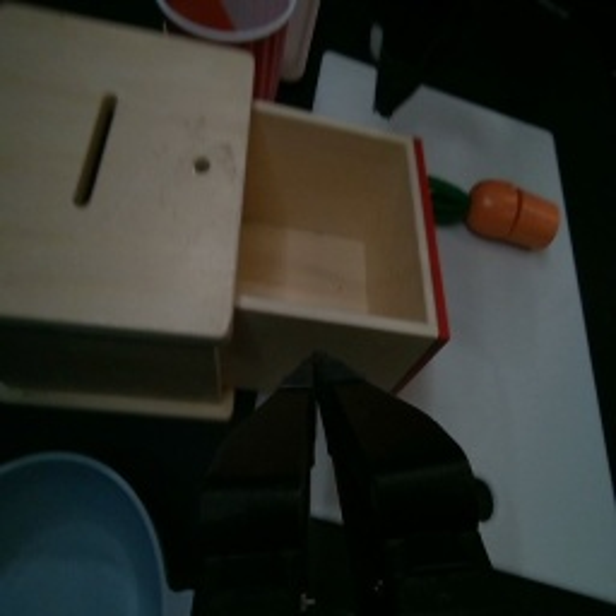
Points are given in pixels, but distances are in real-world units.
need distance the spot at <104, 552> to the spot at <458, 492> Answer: 0.229 m
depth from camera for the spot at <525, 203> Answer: 0.327 m
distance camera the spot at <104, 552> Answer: 0.223 m
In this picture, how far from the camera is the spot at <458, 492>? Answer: 0.071 m
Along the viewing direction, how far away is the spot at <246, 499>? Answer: 0.070 m
